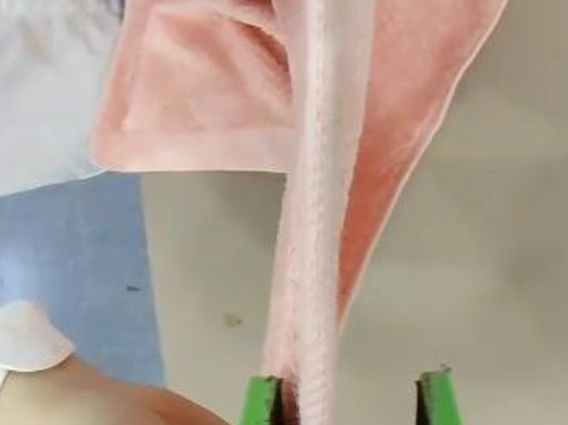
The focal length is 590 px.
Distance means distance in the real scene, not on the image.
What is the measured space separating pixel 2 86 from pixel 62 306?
161.1 centimetres

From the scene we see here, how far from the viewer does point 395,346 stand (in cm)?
58.4

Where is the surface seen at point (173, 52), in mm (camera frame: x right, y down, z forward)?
(-113, -162, 575)

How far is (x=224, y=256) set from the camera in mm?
629

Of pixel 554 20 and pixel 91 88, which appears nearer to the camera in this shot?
pixel 554 20

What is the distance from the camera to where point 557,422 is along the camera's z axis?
1.771 feet

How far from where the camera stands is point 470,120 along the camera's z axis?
1.658 ft

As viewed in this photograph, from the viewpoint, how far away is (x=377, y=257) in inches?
22.38

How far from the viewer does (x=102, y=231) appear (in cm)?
180.2

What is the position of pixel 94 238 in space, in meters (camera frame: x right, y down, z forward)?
(-0.608, 0.077, 1.819)

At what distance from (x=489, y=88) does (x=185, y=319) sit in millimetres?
416

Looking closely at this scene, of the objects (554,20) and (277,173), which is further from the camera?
(277,173)

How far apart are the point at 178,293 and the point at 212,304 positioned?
44 mm

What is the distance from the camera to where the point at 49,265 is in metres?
1.926

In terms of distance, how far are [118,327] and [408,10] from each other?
5.363 feet

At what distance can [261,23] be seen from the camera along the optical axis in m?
0.499

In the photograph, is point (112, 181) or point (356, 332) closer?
point (356, 332)
